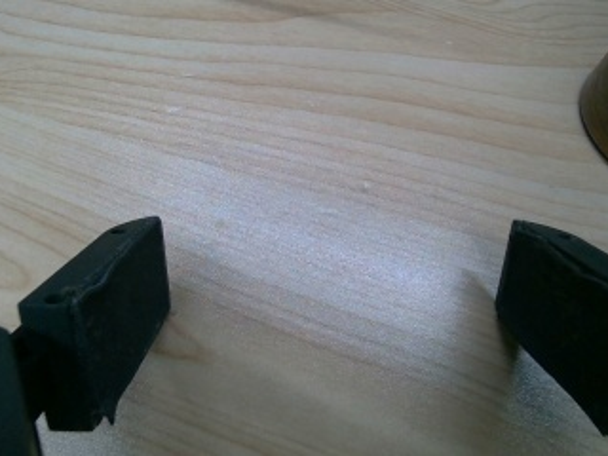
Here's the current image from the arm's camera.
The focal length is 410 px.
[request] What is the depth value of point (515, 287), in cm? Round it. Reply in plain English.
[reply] Roughly 8cm.
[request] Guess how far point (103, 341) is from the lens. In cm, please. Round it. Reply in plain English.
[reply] Looks like 6cm.
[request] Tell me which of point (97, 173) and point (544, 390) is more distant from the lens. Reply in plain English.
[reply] Point (97, 173) is farther.
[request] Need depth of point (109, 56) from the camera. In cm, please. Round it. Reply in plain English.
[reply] The camera is 14cm from point (109, 56).
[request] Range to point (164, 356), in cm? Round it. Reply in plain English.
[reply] About 10cm.
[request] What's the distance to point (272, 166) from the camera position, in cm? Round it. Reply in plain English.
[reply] 12cm or so.
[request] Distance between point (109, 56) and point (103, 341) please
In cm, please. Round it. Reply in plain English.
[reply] approx 11cm
